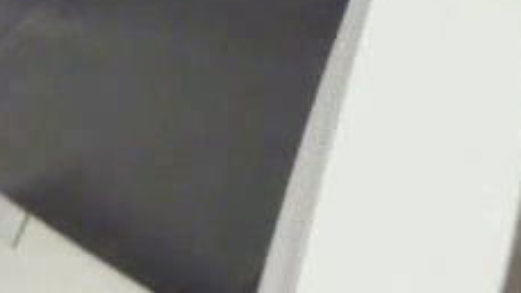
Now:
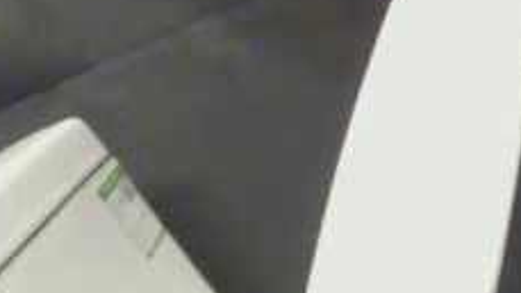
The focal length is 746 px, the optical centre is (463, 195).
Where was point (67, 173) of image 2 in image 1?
out of view
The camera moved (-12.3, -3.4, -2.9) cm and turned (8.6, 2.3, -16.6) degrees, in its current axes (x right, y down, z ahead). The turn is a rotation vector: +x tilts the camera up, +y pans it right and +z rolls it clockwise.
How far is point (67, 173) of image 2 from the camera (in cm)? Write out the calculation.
Same point in image 1: out of view, so can't triangulate
Depth by eye ≈ 40.4 cm
